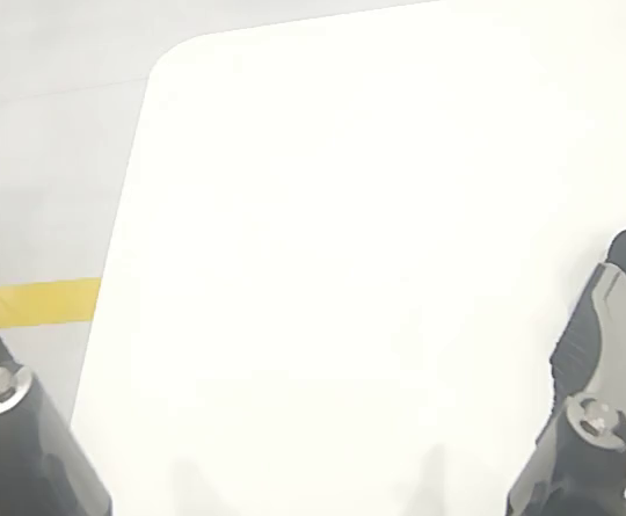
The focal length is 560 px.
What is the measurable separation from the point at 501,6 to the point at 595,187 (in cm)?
19.5

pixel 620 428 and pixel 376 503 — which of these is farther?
pixel 376 503

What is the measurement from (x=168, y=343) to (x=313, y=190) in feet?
0.46

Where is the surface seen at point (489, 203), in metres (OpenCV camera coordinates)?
(0.113, -0.035, 0.354)

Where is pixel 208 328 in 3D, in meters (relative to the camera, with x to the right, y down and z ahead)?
(-0.063, 0.043, 0.336)

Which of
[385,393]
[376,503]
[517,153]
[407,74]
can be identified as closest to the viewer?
[376,503]

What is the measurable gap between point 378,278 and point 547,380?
0.11 m

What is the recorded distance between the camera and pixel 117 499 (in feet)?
0.95

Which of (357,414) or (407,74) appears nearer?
(357,414)

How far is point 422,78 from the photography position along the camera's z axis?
0.42m

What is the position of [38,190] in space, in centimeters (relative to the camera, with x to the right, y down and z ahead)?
(-63.3, -15.5, 125.7)

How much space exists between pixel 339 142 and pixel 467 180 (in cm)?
9.5

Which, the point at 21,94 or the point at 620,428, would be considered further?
the point at 21,94

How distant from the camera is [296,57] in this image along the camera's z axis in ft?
1.49

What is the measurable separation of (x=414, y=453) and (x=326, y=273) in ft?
0.39

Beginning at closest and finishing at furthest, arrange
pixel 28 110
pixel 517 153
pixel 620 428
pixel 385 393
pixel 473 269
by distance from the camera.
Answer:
pixel 620 428, pixel 385 393, pixel 473 269, pixel 517 153, pixel 28 110

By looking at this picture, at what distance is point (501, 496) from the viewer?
264mm

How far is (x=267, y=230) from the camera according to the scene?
367mm

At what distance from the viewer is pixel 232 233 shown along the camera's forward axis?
14.58 inches

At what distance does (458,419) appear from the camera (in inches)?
11.31

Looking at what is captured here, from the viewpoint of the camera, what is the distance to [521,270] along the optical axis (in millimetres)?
327

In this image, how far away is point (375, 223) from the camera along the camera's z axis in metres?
0.36

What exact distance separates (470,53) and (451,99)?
5.2 cm
